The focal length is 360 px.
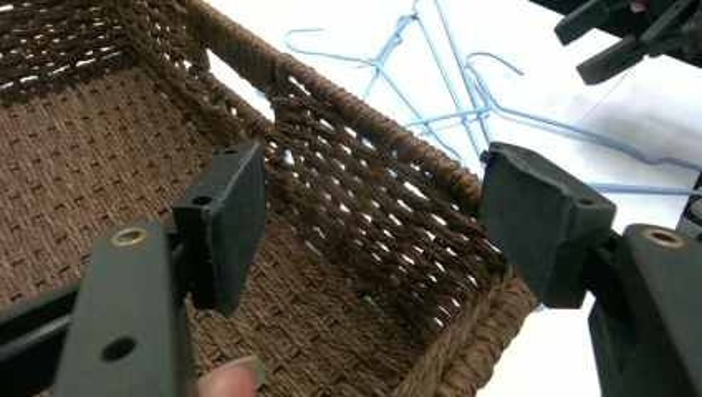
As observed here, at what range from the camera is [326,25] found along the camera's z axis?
1.425 ft

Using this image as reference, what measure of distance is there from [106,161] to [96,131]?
3.6 cm

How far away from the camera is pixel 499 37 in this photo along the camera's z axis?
1.525ft

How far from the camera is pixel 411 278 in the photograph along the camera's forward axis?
17.6 cm

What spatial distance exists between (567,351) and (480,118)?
0.22 metres

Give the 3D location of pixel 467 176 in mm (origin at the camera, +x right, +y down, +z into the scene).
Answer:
(42, -8, 129)

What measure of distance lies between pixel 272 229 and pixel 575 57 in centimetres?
44.2

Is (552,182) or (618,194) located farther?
(618,194)

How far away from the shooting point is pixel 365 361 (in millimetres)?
193

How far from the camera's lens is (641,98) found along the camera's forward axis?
1.322 ft

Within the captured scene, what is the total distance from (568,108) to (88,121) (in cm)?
45.2

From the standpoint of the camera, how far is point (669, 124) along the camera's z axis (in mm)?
377

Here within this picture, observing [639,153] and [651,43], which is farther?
[639,153]

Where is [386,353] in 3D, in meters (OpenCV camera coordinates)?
(0.020, 0.085, 0.198)

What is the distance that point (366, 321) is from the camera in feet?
0.68

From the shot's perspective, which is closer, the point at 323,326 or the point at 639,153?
the point at 323,326

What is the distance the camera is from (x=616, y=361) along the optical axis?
64 millimetres

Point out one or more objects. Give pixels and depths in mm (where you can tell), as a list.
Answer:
- hangers (447, 91)
- basket wall (356, 166): 171 mm
